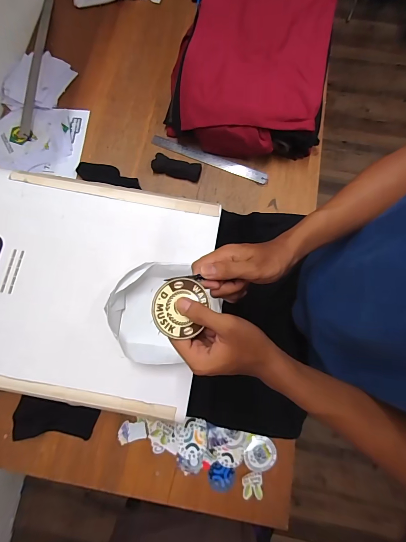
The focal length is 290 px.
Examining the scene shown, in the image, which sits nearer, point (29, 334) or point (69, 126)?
point (29, 334)

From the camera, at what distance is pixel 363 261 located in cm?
38.5

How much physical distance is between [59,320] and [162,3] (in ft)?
3.150

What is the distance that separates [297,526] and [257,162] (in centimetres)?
151.5

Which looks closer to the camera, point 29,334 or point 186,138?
point 29,334

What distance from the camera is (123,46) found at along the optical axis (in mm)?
810

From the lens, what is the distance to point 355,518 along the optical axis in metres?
1.404

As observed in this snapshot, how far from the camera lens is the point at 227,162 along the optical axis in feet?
2.468

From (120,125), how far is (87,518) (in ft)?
5.523

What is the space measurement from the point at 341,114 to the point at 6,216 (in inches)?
67.29

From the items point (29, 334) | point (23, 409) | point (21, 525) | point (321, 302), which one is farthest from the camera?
point (21, 525)

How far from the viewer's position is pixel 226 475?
0.667 m

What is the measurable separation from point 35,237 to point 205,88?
1.605ft

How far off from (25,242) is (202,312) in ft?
1.404

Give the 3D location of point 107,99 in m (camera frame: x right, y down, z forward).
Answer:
(-0.264, -0.479, 0.768)

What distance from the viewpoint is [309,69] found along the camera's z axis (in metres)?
0.665

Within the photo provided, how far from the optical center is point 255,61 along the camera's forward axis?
2.190ft

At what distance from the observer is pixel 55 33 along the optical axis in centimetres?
80.5

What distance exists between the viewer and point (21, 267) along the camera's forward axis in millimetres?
569

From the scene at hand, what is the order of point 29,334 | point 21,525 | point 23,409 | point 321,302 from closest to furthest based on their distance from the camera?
point 321,302 < point 29,334 < point 23,409 < point 21,525

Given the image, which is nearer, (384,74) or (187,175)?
(187,175)

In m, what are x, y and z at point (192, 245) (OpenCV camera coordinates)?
(-0.019, -0.055, 0.568)

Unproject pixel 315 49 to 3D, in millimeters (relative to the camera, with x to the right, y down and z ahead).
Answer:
(286, -566, 673)
